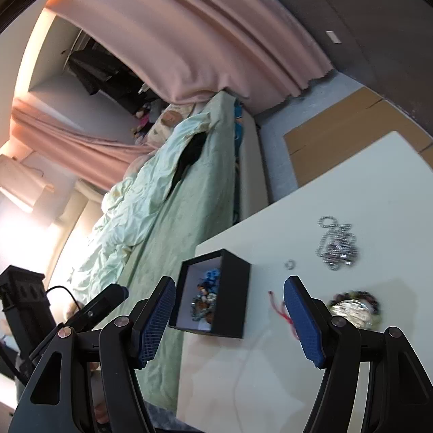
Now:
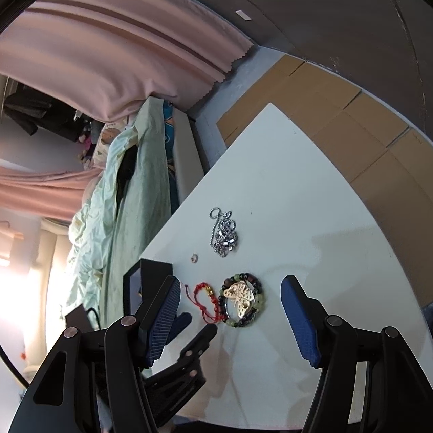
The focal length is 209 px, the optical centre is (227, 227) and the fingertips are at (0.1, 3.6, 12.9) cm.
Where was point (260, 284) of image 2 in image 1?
[380, 306]
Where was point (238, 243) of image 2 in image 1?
[356, 259]
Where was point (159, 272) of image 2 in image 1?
[237, 269]
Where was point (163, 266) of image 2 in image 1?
[241, 265]
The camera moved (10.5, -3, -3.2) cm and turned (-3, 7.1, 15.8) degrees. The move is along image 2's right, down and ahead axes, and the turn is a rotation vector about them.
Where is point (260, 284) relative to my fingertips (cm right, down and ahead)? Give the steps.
Match in image 1: (380, 306)
Lens distortion: too large to triangulate
Depth ≈ 20.2 cm
Right of the camera ≈ 3.3 cm
Down from the camera ≈ 5.7 cm
From the fingertips = (right, down, depth) - fingertips = (3.3, 5.7, 20.2) - (0.1, 3.6, 12.9) = (3.2, 2.1, 7.3) cm
Between the fingers? no
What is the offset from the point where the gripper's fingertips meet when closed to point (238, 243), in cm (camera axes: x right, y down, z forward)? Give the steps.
Match in image 1: (356, 259)
Lens distortion: too large to triangulate
Depth ≈ 24.1 cm
Right of the camera = (x - centre x) · depth / focal length = (238 - 227) · 24.1 / 209 = 1.3 cm
Down from the camera = (y - centre y) · depth / focal length = (243 - 227) · 24.1 / 209 = 1.8 cm
From the fingertips = (right, down, depth) - fingertips = (1.3, 1.8, 24.1) - (0.1, 3.6, 12.9) = (1.2, -1.8, 11.2) cm
Between the fingers? no
